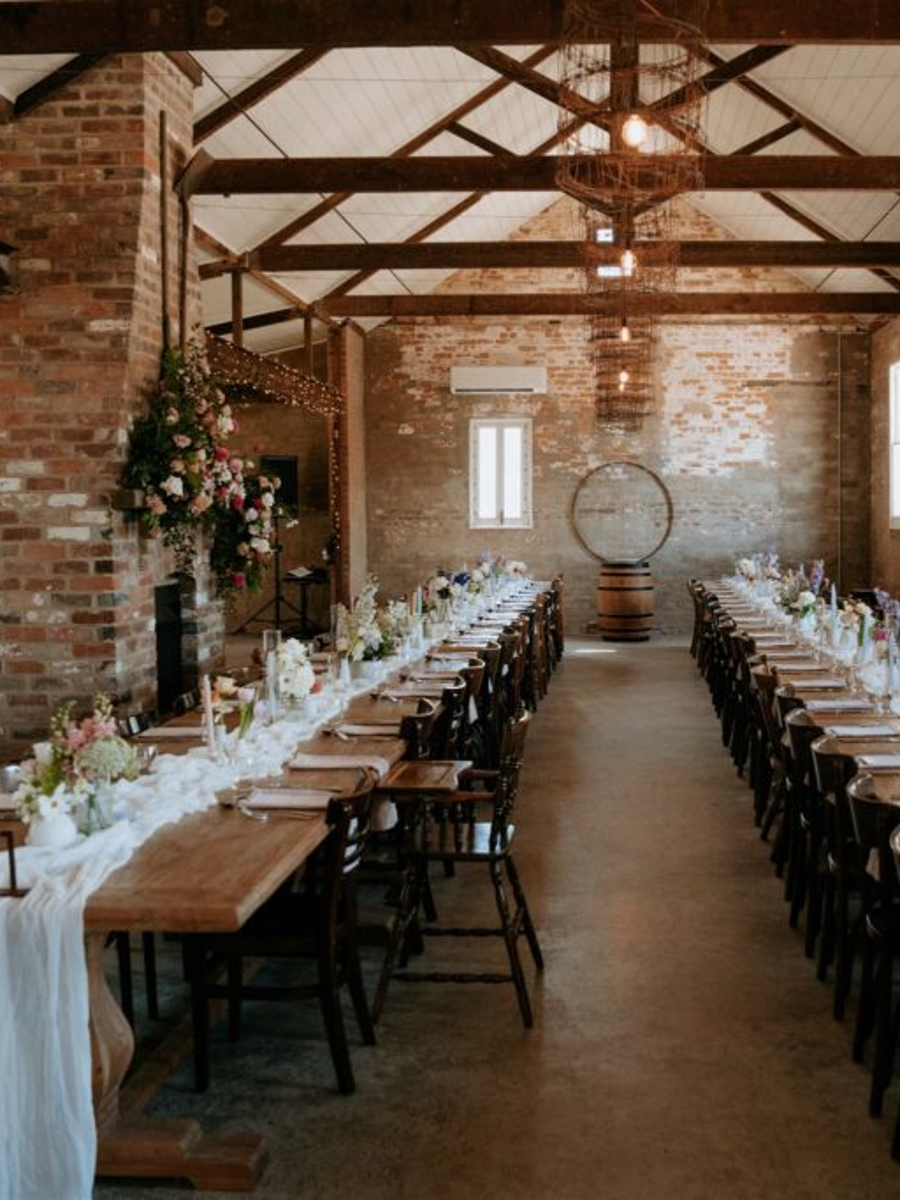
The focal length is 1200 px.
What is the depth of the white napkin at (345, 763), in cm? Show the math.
Edges: (293, 757), (390, 769)
Physical size ≈ 33.3 cm
Apparent size = √((390 − 293)² + (769 − 757)²) = 98 px
Depth = focal length × physical size / apparent size = 1200 × 33.3 / 98 = 407.8 cm
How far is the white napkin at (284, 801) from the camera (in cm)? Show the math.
Edges: (239, 798), (333, 799)
Physical size ≈ 27.9 cm
Apparent size = √((333 − 239)² + (799 − 798)²) = 94 px
Depth = focal length × physical size / apparent size = 1200 × 27.9 / 94 = 356.2 cm
